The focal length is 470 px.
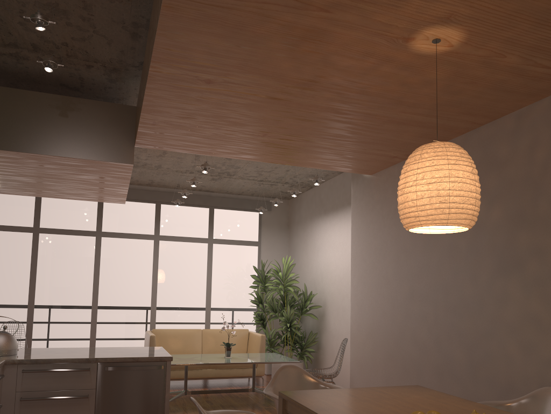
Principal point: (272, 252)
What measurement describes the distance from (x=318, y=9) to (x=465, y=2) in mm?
687

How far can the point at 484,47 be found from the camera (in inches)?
103

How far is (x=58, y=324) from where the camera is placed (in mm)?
8223

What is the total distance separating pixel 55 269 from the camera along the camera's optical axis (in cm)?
827

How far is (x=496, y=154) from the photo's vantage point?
3642 mm

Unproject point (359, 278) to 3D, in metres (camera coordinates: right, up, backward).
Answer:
(1.01, -0.30, -5.52)

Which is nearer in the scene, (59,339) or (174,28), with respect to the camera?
(174,28)

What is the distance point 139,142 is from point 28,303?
506 cm

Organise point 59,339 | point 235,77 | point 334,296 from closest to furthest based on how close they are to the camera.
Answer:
point 235,77
point 334,296
point 59,339

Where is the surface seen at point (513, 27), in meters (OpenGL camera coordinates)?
(1.24, 1.15, -2.43)

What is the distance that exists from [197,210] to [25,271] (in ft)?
10.5

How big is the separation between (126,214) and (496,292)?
6.84 meters

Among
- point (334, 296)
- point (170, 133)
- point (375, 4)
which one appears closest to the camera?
point (375, 4)

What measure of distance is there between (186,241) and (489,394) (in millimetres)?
6499

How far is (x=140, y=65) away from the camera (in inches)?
165

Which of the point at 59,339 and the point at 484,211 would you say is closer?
the point at 484,211

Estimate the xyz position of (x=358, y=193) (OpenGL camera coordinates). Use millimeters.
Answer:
(1029, 705, -5641)

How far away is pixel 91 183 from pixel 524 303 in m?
4.45

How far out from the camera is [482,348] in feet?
12.0

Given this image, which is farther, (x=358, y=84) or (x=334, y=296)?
(x=334, y=296)

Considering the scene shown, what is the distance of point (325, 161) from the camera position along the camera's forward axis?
4.91 metres

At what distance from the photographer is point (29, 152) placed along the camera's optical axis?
13.9ft

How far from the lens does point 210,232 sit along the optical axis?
9.22m
